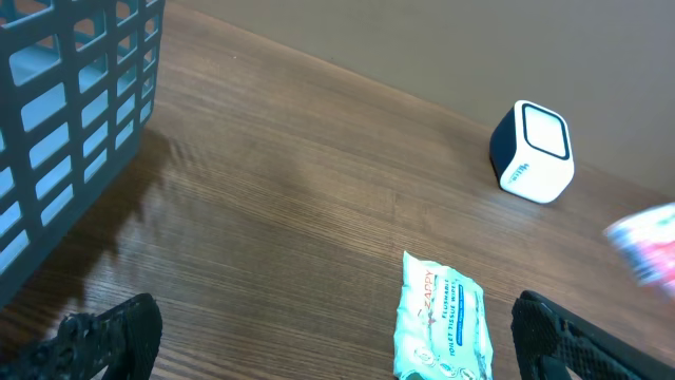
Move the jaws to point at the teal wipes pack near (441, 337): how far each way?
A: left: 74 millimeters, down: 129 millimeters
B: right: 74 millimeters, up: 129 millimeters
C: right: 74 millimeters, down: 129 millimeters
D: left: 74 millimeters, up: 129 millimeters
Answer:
C
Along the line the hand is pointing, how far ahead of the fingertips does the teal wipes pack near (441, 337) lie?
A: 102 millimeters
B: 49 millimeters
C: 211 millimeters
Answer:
A
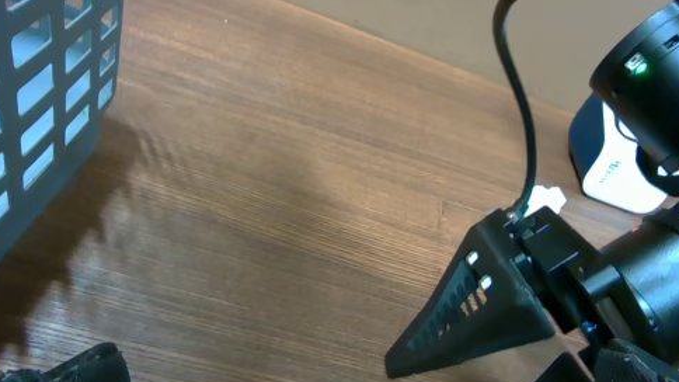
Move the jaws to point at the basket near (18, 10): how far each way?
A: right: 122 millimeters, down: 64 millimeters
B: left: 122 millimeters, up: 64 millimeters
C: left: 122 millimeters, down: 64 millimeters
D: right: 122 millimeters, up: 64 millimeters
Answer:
B
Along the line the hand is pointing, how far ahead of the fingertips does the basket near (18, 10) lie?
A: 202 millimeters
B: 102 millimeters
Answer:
B
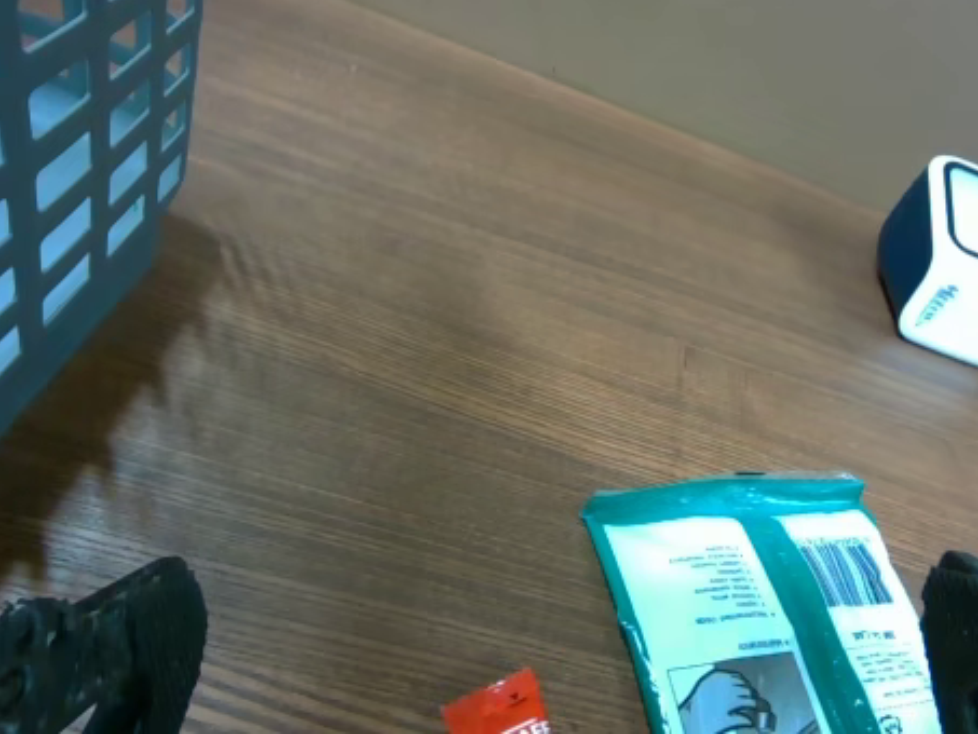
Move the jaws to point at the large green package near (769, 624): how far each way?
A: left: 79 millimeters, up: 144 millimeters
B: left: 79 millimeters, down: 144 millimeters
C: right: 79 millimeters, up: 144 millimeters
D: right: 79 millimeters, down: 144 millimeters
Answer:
D
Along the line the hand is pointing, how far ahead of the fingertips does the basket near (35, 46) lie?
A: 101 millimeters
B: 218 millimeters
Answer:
A
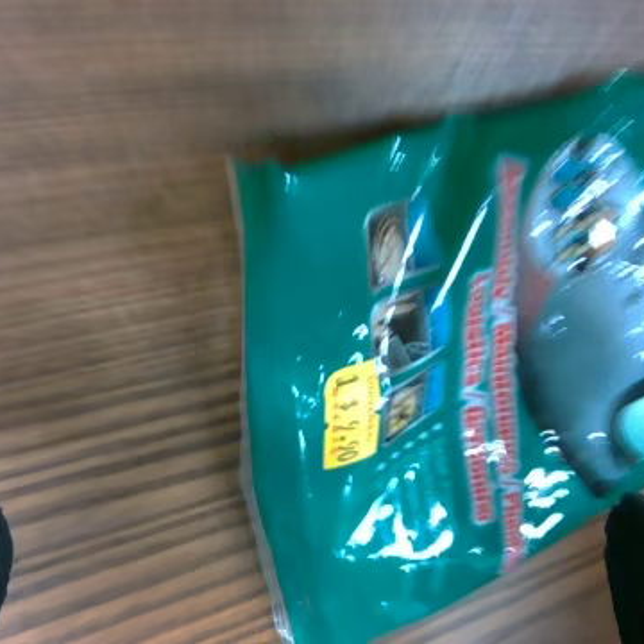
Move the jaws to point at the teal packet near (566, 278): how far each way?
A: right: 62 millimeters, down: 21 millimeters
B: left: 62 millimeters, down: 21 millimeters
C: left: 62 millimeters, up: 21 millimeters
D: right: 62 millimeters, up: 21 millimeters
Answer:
D
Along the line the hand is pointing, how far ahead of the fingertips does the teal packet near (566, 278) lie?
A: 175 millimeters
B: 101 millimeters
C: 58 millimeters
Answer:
C
